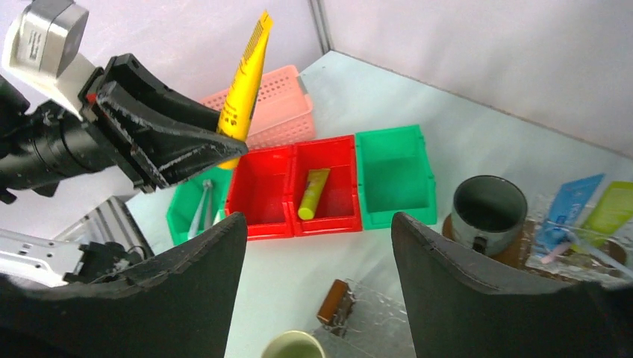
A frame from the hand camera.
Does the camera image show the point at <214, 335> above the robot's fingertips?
no

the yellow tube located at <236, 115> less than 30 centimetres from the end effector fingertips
yes

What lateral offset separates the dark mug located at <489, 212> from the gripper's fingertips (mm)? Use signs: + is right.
+256

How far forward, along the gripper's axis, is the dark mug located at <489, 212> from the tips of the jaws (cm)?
18.5

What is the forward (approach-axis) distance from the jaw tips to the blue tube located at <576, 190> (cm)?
13.3

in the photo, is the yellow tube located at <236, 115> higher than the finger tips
yes

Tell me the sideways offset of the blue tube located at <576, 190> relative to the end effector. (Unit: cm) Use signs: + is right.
+28.6

